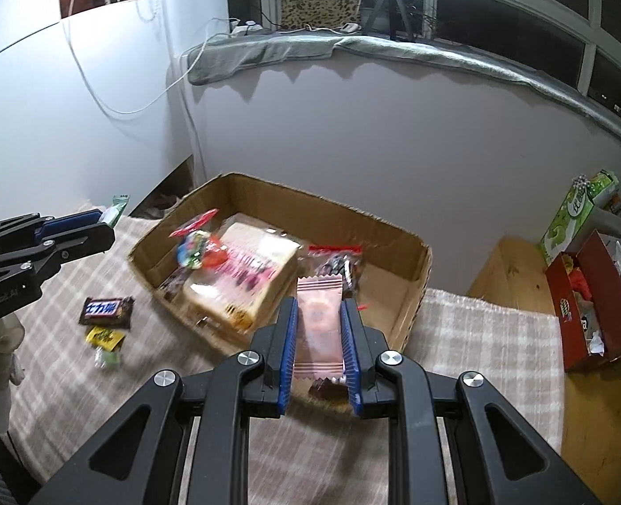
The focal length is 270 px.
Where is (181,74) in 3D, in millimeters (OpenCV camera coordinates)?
(-351, -471, 560)

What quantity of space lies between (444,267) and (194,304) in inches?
30.45

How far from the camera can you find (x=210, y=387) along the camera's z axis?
0.213ft

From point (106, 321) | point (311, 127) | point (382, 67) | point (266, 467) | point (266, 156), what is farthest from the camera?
point (266, 156)

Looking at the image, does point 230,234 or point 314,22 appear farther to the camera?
point 314,22

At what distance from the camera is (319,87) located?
523 millimetres

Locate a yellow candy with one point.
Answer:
[104,336]

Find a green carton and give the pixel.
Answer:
(572, 218)

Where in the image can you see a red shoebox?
[597, 311]

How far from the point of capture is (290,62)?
0.496 metres

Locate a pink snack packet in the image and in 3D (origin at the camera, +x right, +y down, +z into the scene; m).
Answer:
[319, 326], at (0.004, 0.032, 0.117)

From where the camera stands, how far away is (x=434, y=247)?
746 millimetres

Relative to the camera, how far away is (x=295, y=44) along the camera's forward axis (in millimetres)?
456

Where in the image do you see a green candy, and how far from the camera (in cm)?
(107, 359), 21.7 cm

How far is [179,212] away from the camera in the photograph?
0.280 metres

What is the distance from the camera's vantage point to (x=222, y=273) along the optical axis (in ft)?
0.795

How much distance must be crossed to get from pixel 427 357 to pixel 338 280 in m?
0.153

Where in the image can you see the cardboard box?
(415, 284)

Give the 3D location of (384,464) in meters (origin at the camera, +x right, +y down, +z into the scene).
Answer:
(0.057, 0.168, 0.161)

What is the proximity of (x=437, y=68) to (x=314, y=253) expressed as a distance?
46.6cm

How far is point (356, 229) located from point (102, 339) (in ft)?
0.993

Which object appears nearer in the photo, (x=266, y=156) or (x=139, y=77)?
(x=139, y=77)

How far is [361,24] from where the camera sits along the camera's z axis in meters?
0.808
